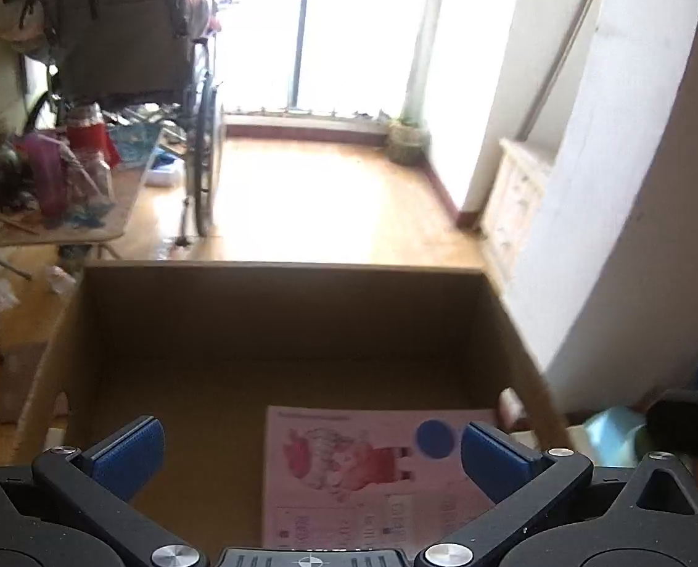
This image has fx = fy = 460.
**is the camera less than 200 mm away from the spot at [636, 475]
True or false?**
true

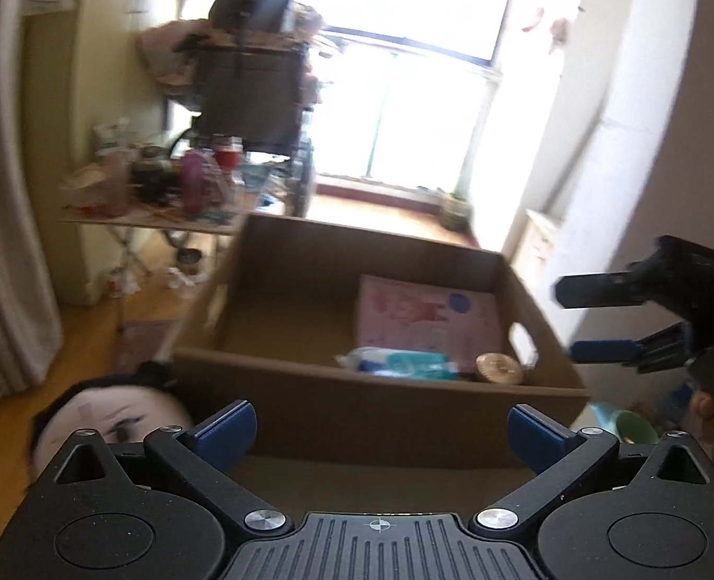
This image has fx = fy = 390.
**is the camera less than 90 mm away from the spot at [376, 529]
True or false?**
true

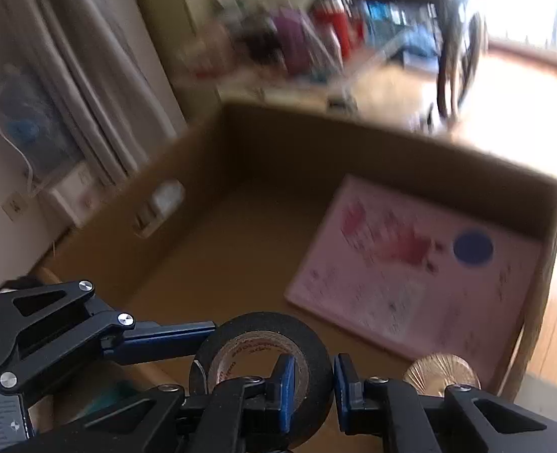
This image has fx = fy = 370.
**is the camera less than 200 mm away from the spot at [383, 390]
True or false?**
true

